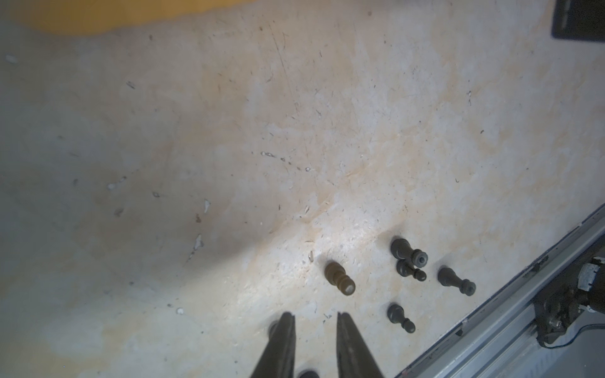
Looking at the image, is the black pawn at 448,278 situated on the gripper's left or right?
Right.
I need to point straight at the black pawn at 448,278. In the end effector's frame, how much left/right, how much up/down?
13 centimetres to the right, then 6 centimetres down.
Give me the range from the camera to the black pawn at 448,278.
Roughly 20 centimetres.
